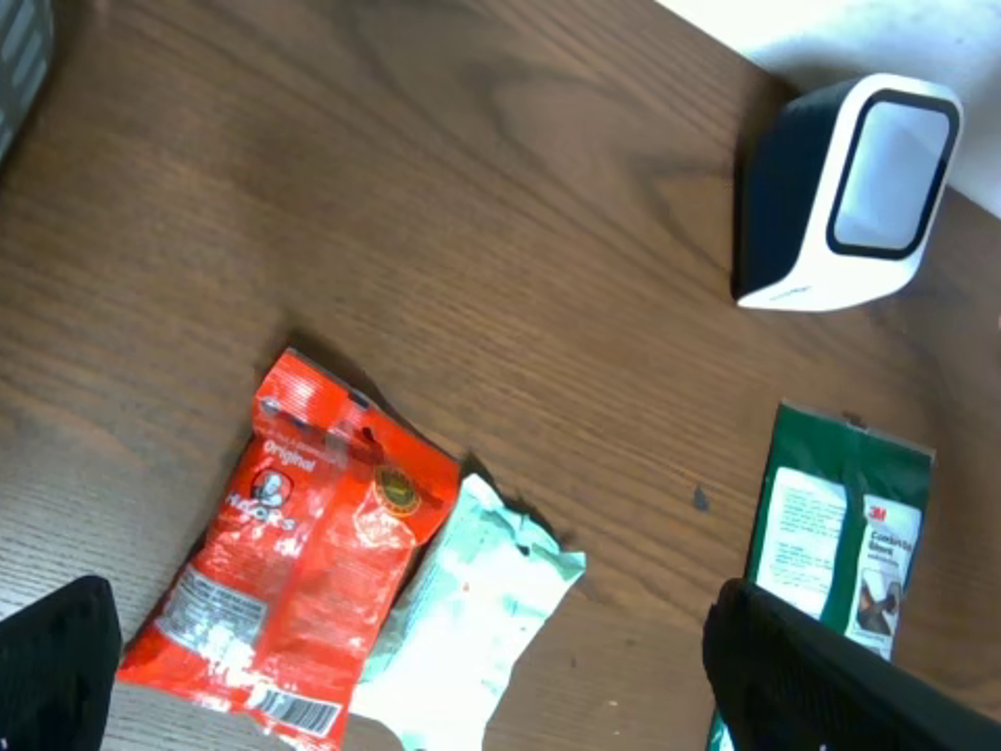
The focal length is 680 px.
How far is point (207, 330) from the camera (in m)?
0.325
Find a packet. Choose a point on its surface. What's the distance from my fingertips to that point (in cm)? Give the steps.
Where the fingertips would meet: at (400, 616), depth ≈ 9.5 cm
Packet: at (257, 639), depth ≈ 29.7 cm
Forward = object depth - fingertip depth = 29.7 - 9.5 = 20.2 cm
Right of the fingertips ≈ -6.5 cm
Down from the fingertips ≈ 8.2 cm
Total distance = sqrt(forward^2 + right^2 + down^2) = sqrt(20.2^2 + (-6.5)^2 + 8.2^2) = 22.7 cm
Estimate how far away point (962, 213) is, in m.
0.487
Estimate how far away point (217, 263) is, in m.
0.327
